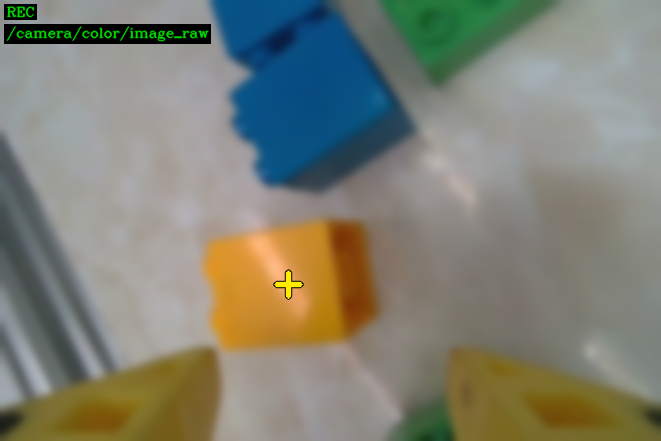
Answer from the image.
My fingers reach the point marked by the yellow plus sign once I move 0.5 inches left, 0.2 inches up and 1.0 inches forward.
